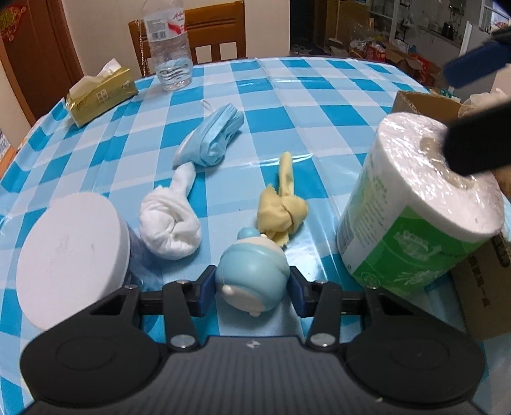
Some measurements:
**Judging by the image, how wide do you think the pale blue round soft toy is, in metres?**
Looks like 0.04 metres.

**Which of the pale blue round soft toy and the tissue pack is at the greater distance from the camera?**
The tissue pack is further.

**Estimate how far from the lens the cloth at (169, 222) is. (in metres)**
The depth is 0.17 metres.

